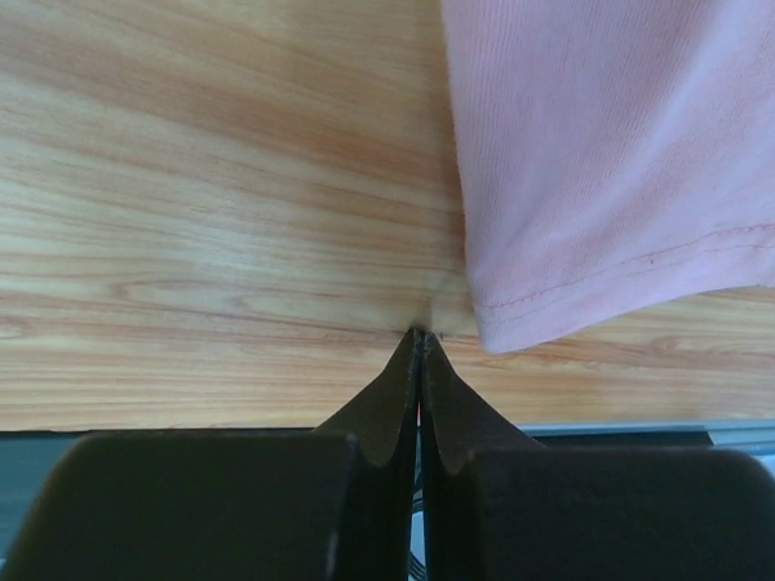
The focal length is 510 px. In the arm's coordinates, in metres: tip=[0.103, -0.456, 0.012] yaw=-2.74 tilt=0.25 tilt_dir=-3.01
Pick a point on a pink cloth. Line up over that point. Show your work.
Pink cloth: pixel (641, 100)
Going straight down, the gripper lands at: (417, 339)
Error right in the picture ≈ 0.039 m
Error up in the picture ≈ 0.080 m
Picture right, in the arm's axes = (cos(yaw), sin(yaw)) = (cos(-2.74), sin(-2.74)) = (-0.920, -0.391)
Picture up, in the arm's axes = (-sin(yaw), cos(yaw)) = (0.391, -0.920)
Move = error right · picture right + error up · picture up = 0.039 · (-0.920, -0.391) + 0.080 · (0.391, -0.920) = (-0.005, -0.089) m
Target = tip + move = (0.103, -0.456) + (-0.005, -0.089) = (0.098, -0.545) m
Distance to move = √((-0.005)² + (-0.089)²) = 0.089 m
Lined up already (within 0.02 m)? 0.089 ≥ 0.02, so no
